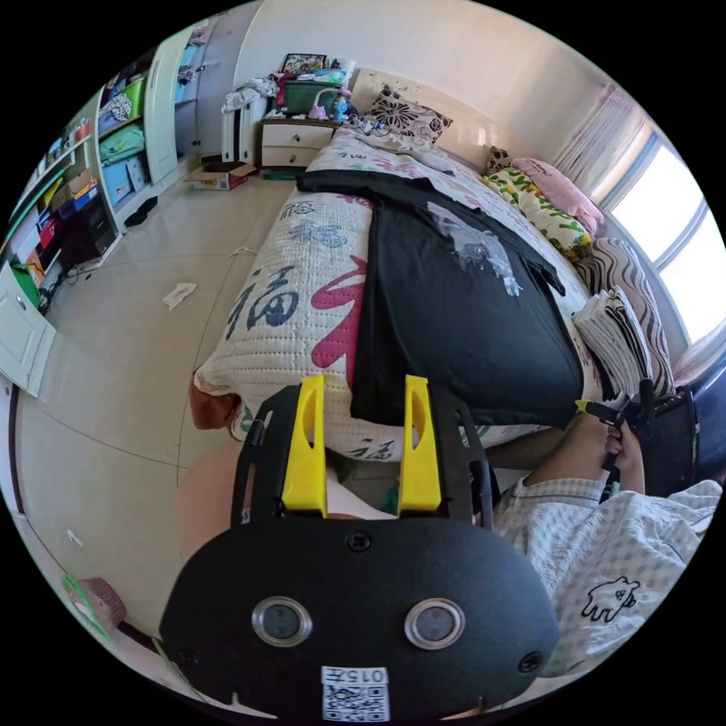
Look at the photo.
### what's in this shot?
A bedroom seen from a gripper with yellow fingers, with a black garment laid out on a patterned bed and cluttered shelves off to the left.

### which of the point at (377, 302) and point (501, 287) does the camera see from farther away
Point (501, 287).

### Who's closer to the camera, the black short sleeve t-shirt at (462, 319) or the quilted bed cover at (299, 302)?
The quilted bed cover.

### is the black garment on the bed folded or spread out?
Spread out

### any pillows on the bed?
Yes, a few.

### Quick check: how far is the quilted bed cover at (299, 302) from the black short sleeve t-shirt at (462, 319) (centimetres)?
Approximately 22 centimeters.

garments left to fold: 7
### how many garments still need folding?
There are 7 garments left to fold.

